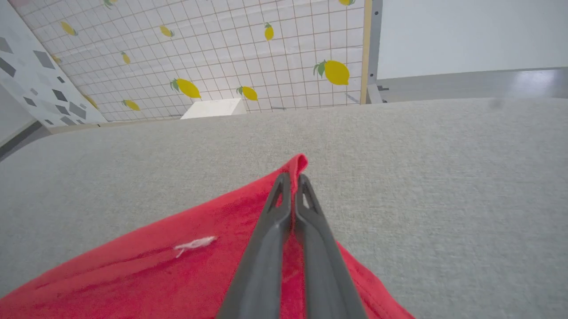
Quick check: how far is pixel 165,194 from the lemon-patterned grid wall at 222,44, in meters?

0.680 m

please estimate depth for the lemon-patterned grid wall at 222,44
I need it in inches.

29.6 in

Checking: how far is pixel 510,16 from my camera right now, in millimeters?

682 mm

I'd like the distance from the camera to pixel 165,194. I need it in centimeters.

23.5 cm

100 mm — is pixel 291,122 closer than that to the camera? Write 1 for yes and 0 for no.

0

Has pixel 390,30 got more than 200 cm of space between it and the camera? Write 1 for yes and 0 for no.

0

